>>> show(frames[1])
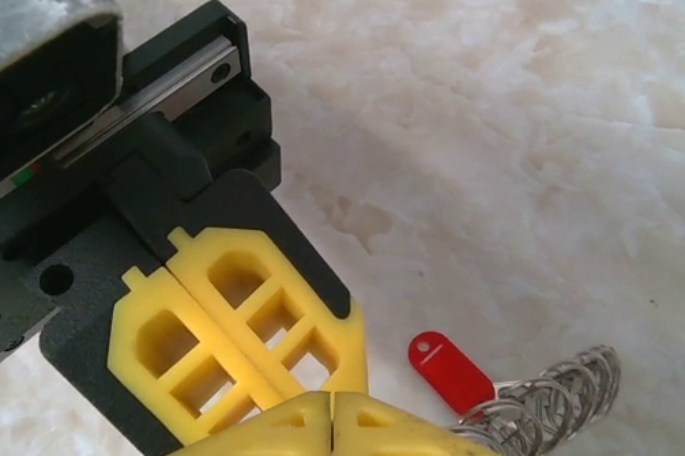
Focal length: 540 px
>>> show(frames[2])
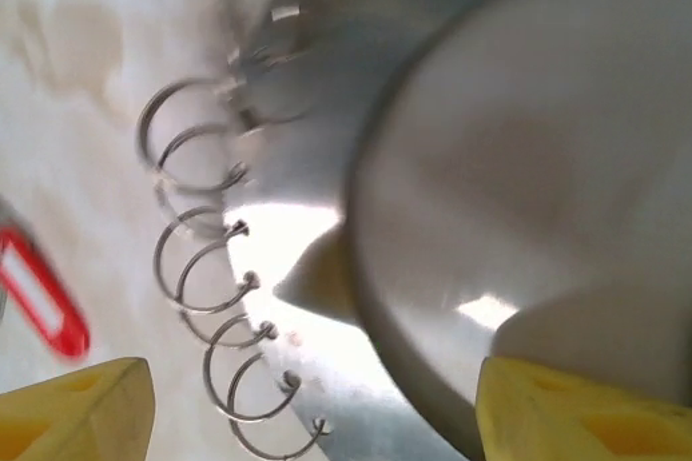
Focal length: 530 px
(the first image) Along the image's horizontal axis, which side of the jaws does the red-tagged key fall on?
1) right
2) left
1) right

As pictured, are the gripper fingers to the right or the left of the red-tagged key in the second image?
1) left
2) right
2) right

